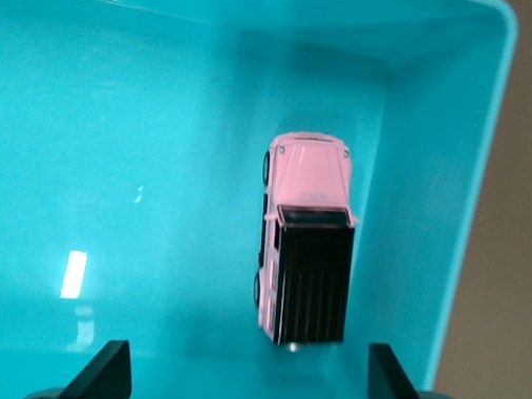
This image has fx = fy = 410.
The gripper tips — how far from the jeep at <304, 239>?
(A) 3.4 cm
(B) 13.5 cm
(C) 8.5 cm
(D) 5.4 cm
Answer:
(C)
